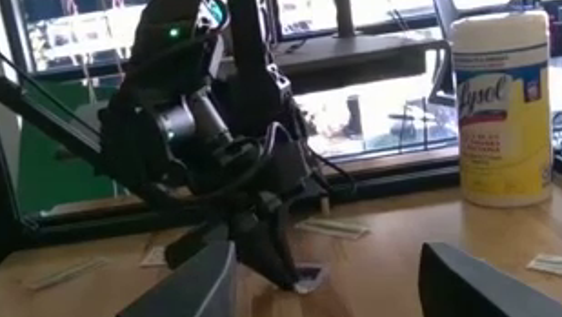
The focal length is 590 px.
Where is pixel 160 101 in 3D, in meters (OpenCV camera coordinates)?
(-0.098, -0.047, 0.485)

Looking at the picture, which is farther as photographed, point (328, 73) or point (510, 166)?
point (328, 73)

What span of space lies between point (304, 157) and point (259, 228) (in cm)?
7.8

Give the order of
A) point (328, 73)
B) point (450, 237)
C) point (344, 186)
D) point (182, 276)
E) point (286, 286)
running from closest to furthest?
1. point (182, 276)
2. point (286, 286)
3. point (450, 237)
4. point (344, 186)
5. point (328, 73)

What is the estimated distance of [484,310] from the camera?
3.13 inches

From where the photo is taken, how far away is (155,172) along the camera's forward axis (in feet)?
1.523

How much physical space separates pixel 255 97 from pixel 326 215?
17.5cm

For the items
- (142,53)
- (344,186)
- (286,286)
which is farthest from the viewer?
(344,186)

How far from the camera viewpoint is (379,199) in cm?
76.1

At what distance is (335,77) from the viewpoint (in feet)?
3.892

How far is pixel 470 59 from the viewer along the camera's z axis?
64.9 cm

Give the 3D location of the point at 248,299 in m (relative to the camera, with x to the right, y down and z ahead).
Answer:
(-0.030, 0.132, 0.552)

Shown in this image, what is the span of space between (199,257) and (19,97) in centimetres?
71.4

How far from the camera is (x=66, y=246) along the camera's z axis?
75.7cm

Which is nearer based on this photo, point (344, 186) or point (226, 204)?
point (226, 204)

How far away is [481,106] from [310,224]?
239 millimetres

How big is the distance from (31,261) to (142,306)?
717mm

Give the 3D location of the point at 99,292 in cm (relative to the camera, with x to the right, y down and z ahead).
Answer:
(-18.9, 13.9, 61.0)

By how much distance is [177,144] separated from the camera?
0.487 metres

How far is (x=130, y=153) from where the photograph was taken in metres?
0.467

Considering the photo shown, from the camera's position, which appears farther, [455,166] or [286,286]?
[455,166]

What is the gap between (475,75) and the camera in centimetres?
65.0

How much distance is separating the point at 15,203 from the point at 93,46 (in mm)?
2914
